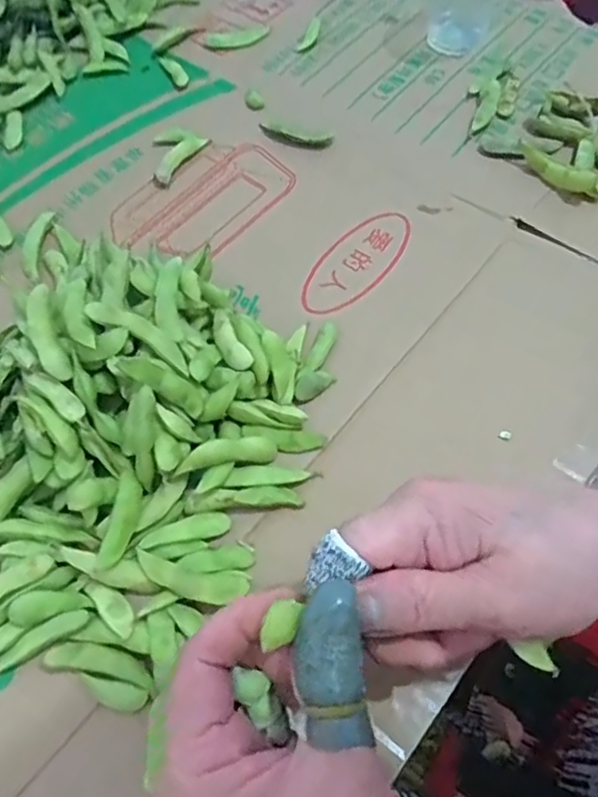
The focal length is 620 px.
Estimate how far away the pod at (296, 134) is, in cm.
44.7
